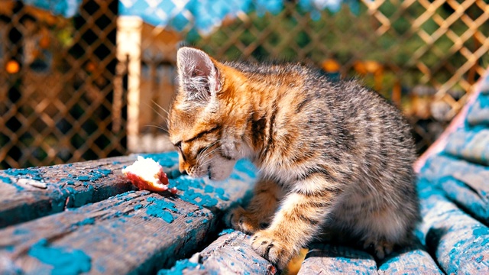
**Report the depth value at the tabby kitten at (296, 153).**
The camera is separated from the tabby kitten at (296, 153) by 54 centimetres.

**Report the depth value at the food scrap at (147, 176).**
The camera is separated from the food scrap at (147, 176) by 53 centimetres.

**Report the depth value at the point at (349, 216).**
The camera is separated from the point at (349, 216) by 60 centimetres.

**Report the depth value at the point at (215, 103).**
The camera is separated from the point at (215, 103) by 57 centimetres.

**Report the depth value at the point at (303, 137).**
The camera is separated from the point at (303, 137) by 54 centimetres.

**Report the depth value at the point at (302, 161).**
The camera is separated from the point at (302, 161) by 55 centimetres.

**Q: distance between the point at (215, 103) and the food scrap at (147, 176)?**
The point at (215, 103) and the food scrap at (147, 176) are 9 centimetres apart.

